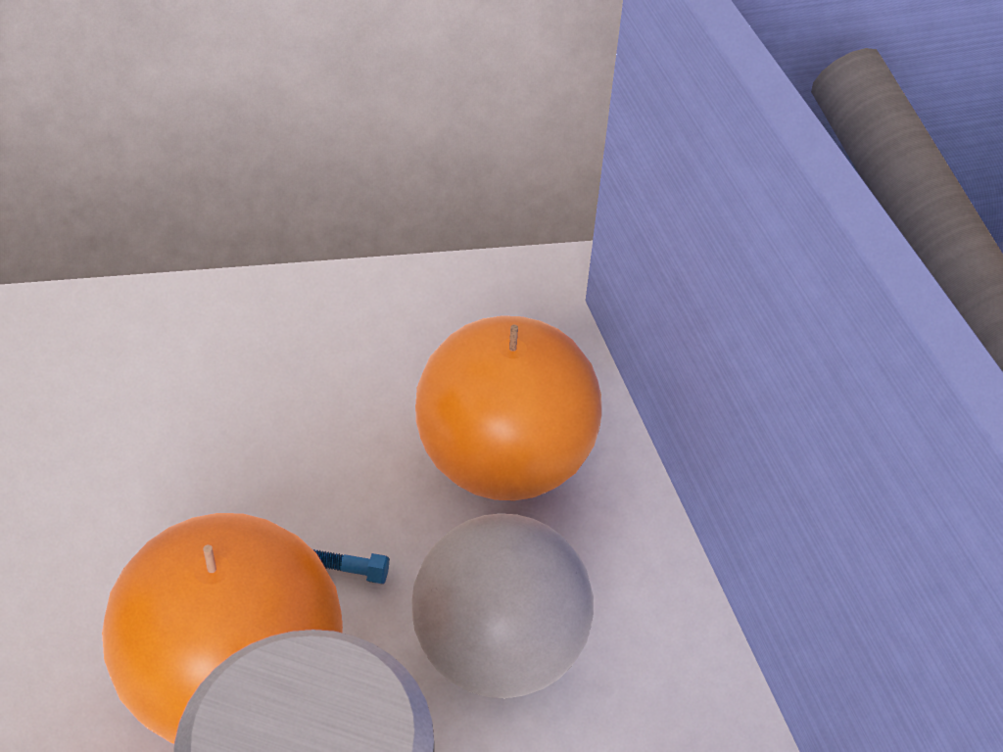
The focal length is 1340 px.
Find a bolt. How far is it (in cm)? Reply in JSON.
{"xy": [358, 565], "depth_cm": 45.1}
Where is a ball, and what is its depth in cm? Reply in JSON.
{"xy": [502, 605], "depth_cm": 39.0}
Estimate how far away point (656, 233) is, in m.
0.457
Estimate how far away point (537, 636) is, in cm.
39.2
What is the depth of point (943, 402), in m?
0.301
